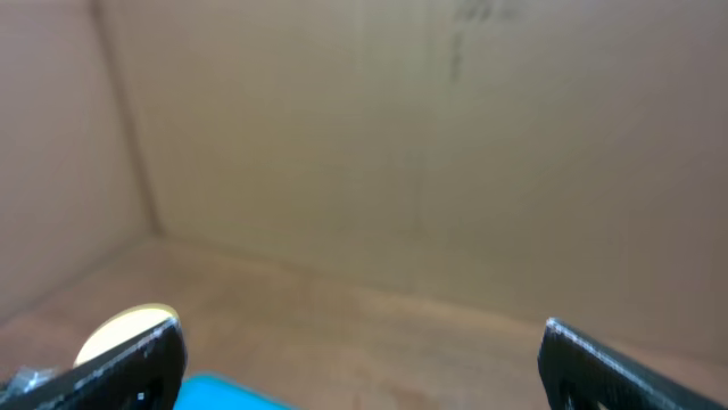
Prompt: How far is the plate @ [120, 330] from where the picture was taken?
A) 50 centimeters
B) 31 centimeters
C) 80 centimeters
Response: C

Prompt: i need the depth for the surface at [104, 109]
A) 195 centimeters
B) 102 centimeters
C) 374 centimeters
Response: B

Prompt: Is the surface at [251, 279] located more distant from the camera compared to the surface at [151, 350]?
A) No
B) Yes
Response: B

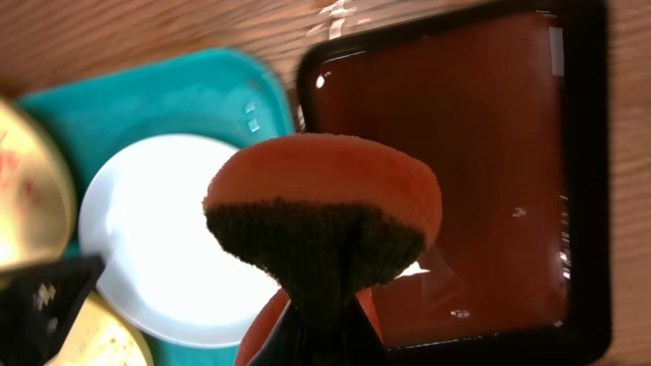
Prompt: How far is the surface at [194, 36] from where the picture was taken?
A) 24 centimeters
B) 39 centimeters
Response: A

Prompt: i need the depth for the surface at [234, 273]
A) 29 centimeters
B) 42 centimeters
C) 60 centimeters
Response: A

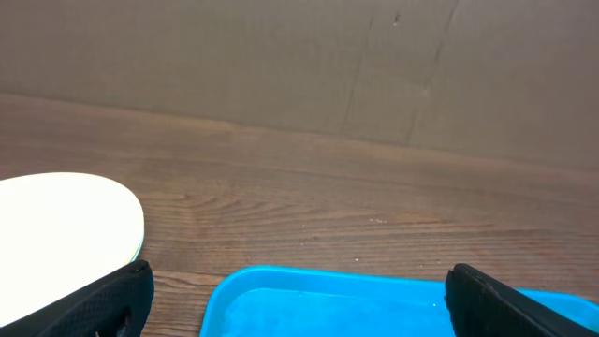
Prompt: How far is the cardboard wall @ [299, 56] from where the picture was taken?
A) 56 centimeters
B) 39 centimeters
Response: A

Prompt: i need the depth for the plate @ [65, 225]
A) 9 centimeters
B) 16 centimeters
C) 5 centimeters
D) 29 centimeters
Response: D

